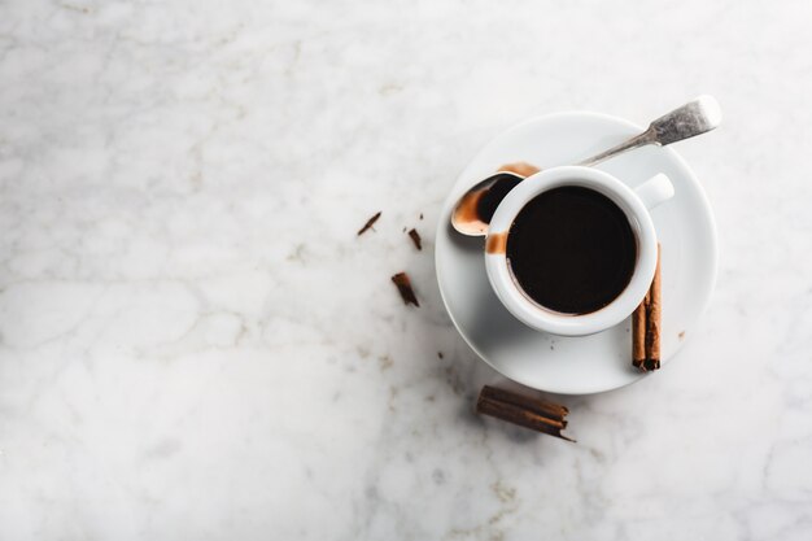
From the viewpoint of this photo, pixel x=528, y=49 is 49.1cm away.
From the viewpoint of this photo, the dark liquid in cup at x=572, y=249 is 42.4cm away.
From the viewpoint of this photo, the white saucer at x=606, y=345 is 43.8cm away.
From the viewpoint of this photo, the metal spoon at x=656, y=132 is 42.4cm away.
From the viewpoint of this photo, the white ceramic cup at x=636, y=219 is 40.2cm away.
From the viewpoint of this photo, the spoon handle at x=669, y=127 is 42.2cm away.
